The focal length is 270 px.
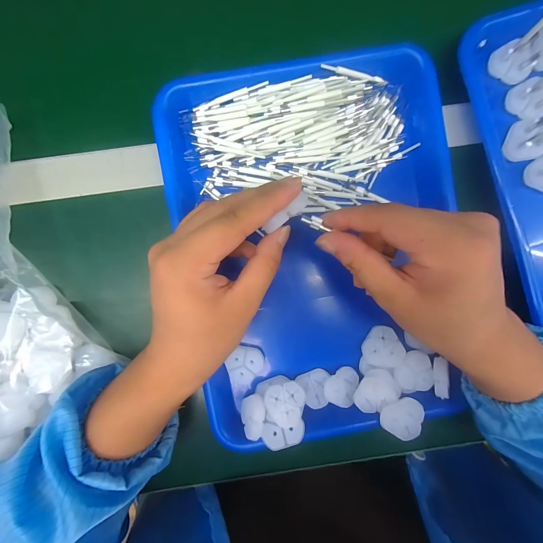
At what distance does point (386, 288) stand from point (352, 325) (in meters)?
0.194

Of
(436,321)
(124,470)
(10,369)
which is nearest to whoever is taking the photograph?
(436,321)

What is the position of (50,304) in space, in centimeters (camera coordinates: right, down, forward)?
(-19.6, 2.9, 24.1)

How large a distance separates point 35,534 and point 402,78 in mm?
443

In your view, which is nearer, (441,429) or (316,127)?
(316,127)

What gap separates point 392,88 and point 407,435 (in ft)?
1.033

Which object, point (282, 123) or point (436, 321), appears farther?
point (282, 123)

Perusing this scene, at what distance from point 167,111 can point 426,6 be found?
67.6 centimetres

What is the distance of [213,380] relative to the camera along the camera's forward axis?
0.250 meters

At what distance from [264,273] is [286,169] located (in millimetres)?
123

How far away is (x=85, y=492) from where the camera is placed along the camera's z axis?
0.183m

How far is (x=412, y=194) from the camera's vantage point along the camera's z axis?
0.268 m

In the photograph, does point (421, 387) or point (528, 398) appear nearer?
point (528, 398)

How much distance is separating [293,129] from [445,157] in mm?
137

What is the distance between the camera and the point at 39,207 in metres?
0.241

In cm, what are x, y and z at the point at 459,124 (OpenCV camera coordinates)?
(18.5, -14.4, 26.7)

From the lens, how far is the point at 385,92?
0.837ft

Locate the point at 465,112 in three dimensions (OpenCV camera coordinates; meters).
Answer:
(0.187, -0.153, 0.262)

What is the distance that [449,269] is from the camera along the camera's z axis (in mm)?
145

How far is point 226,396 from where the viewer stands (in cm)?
25.8

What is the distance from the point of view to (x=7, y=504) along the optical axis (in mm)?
173

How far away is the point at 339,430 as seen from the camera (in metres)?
0.259

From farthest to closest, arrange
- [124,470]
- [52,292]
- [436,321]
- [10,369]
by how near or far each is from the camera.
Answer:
[52,292] > [10,369] > [124,470] > [436,321]
